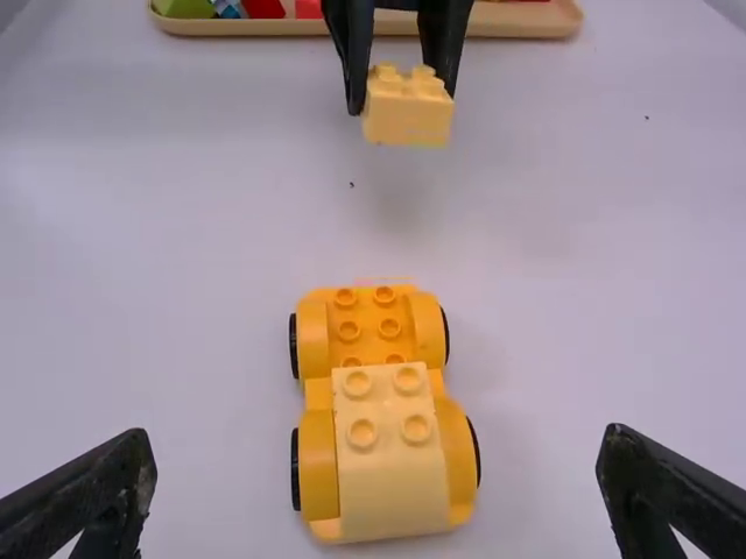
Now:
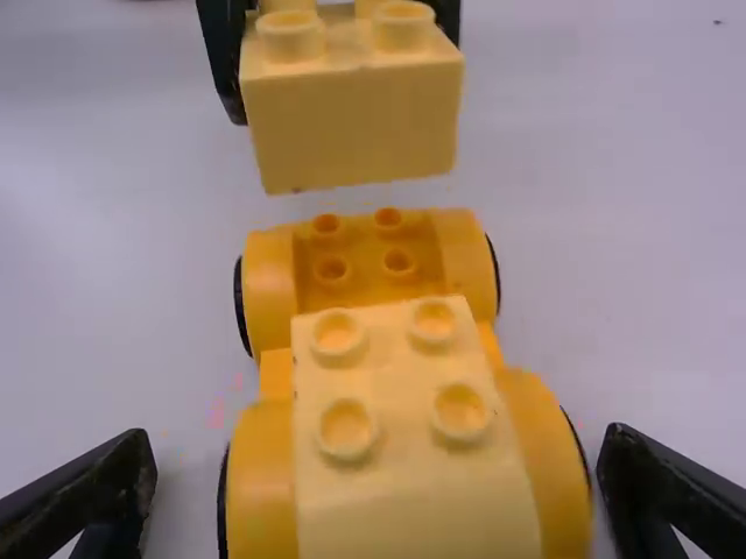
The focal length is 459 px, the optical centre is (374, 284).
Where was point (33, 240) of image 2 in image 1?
[126, 271]
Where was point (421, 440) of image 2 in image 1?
[397, 440]
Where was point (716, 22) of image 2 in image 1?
[645, 117]
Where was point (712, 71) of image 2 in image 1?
[630, 166]
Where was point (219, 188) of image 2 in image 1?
[260, 238]
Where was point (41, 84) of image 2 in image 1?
[105, 119]
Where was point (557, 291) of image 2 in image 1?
[488, 342]
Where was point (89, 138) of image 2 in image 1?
[153, 179]
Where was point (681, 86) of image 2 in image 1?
[605, 178]
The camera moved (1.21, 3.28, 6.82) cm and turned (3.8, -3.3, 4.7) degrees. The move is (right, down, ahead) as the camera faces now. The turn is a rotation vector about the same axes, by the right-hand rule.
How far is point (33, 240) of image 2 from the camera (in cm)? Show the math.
In image 1: (126, 271)
Lens distortion: small
Corrected for the turn = (126, 271) rotated by (-3.8, 3.3, -4.7) degrees = (160, 320)
Disparity in x = 160 - 33 = 127 px
Pixels from centre = 160 - 374 = -214 px
Depth = (focal length * move right - pixels from centre * move ahead) / disparity = (459 * 1.21 - (-214) * 6.82) / 127 = (555.39 - (-1459.48)) / 127 = 2014.87 / 127 = 15.9 cm
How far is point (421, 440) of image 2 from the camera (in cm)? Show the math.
In image 1: (397, 440)
Lens distortion: small
Corrected for the turn = (397, 440) rotated by (-3.8, 3.3, -4.7) degrees = (439, 472)
Disparity in y = 472 - 440 = 32 px
Pixels from centre = 472 - 284 = 188 px
Depth = (focal length * move down - pixels from centre * move ahead) / disparity = (459 * 3.28 - 188 * 6.82) / 32 = (1505.52 - 1282.16) / 32 = 223.36 / 32 = 7.0 cm
